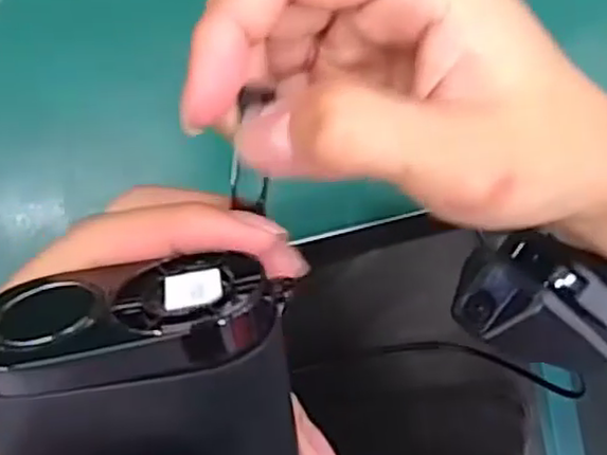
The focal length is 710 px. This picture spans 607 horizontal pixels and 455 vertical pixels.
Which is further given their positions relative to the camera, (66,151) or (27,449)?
(66,151)

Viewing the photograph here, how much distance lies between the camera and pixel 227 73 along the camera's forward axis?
165 mm

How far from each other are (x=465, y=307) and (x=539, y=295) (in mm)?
25

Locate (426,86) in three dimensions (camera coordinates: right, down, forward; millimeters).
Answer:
(30, -35, 172)

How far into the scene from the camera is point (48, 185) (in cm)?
28.9

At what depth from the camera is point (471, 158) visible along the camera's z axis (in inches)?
6.39

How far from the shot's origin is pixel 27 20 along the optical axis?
28.5 cm

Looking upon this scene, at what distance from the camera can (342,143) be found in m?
0.15

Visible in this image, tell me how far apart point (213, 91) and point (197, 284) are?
0.147ft

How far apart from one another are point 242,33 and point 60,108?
0.15 meters

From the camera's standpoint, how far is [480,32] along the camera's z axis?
6.50 inches

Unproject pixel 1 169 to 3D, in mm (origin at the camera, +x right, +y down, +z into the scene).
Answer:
(-123, -24, 284)

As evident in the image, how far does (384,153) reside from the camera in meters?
0.16

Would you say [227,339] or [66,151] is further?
[66,151]

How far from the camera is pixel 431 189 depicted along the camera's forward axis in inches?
6.42

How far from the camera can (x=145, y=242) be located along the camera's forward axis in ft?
0.56

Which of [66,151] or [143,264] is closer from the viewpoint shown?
[143,264]

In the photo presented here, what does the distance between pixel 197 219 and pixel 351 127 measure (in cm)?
4.5

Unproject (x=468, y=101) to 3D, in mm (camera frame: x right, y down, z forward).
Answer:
(39, -30, 166)

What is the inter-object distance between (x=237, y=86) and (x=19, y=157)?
15.4 cm

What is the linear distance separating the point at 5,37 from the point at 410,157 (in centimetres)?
20.2
